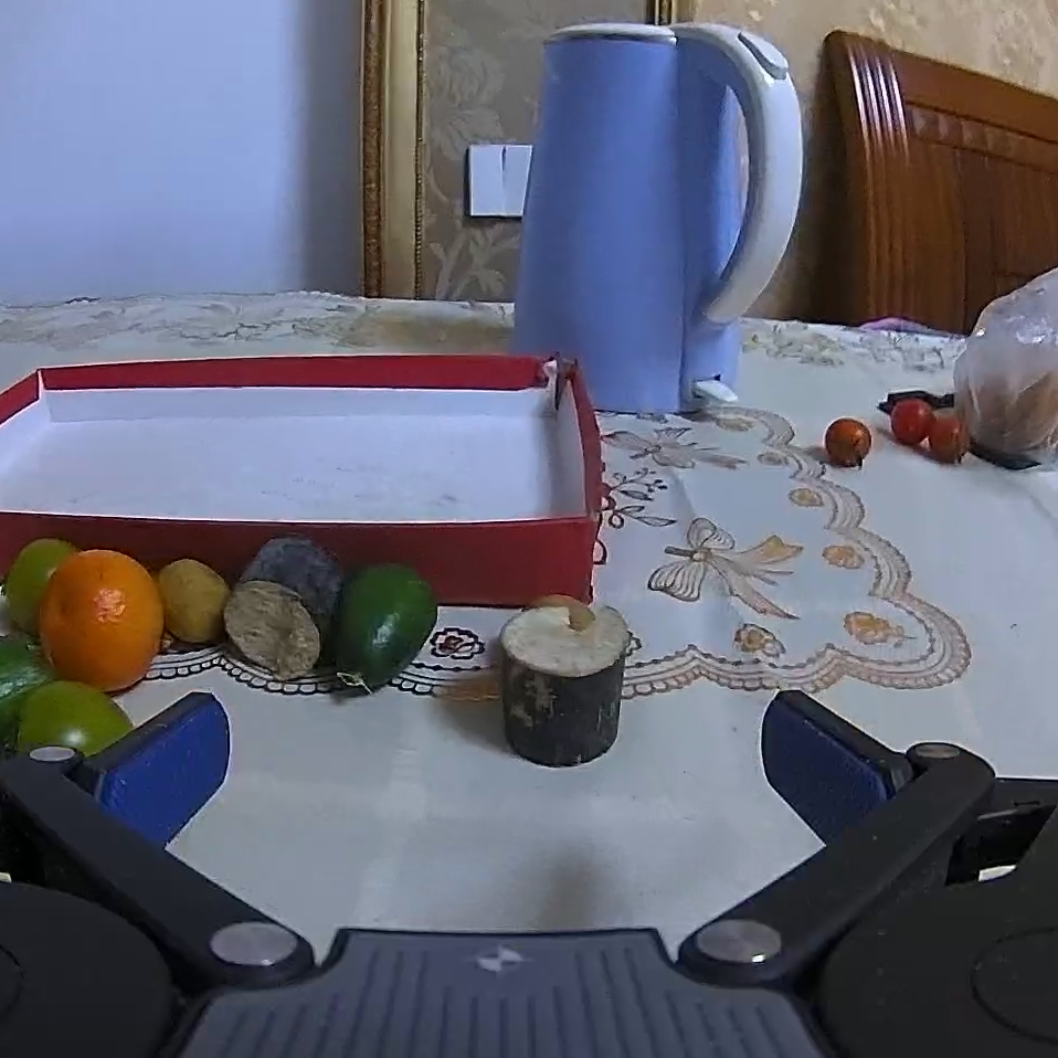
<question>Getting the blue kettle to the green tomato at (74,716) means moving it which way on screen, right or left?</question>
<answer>left</answer>
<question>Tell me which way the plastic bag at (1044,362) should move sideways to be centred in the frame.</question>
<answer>left</answer>
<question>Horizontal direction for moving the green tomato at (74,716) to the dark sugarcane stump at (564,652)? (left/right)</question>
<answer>right</answer>
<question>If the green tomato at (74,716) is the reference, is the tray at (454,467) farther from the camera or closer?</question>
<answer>farther</answer>
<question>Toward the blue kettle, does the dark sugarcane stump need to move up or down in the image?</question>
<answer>up</answer>
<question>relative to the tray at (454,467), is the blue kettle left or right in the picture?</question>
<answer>right</answer>
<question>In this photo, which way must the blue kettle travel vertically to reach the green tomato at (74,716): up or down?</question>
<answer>down</answer>
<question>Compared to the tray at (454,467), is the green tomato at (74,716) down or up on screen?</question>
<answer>down</answer>
